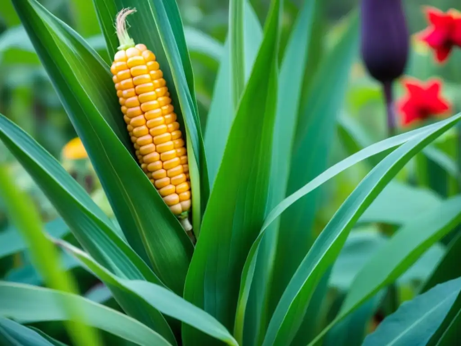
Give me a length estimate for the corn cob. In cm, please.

19.8 centimetres.

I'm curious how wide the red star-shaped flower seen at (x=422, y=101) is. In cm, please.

6.7 centimetres.

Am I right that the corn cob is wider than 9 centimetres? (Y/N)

N.

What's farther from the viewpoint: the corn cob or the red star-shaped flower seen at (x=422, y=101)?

The red star-shaped flower.

